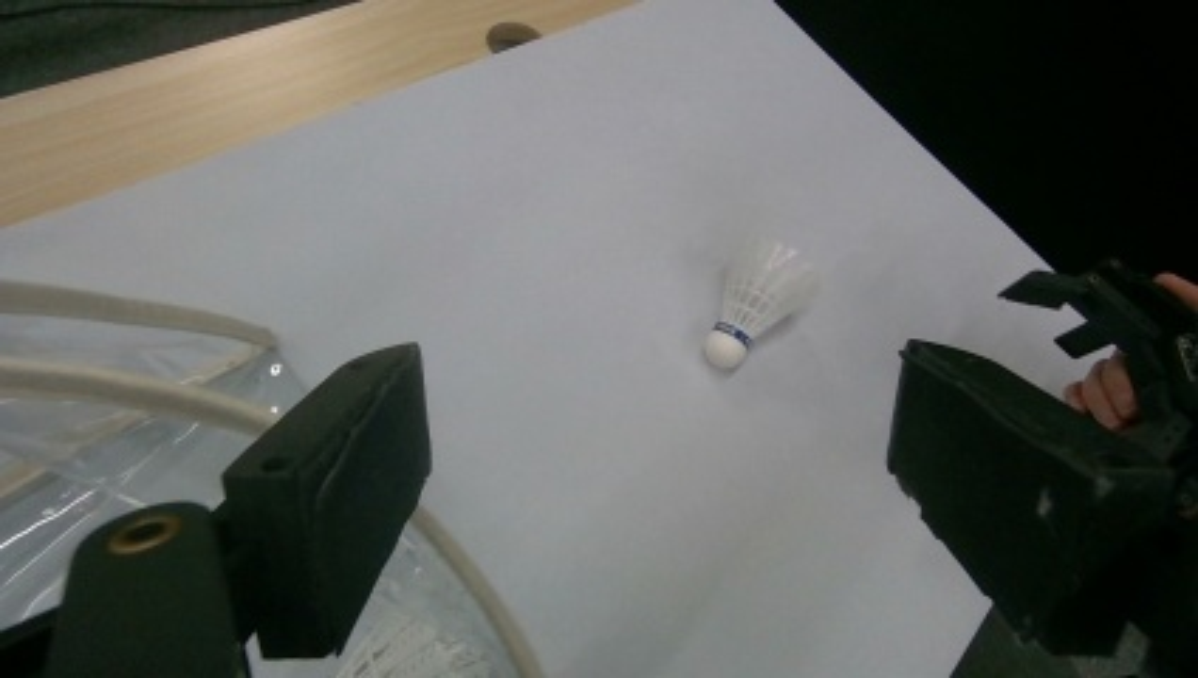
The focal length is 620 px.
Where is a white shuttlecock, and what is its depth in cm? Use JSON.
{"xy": [772, 283], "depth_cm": 37.2}
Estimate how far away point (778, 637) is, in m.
0.331
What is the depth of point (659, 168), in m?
0.449
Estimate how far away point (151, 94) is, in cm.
38.3
